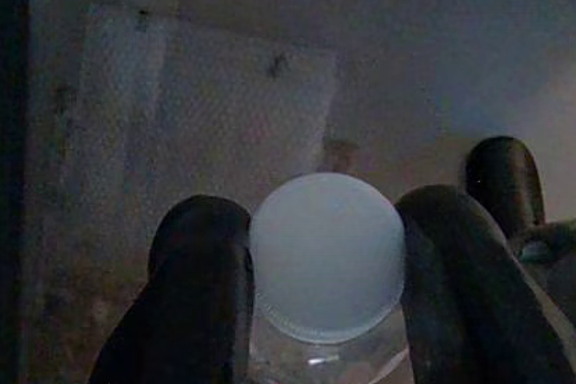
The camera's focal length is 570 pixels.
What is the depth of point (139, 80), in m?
0.678
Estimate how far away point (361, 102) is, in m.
0.623
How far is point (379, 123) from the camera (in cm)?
62.3
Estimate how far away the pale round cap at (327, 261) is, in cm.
9.8
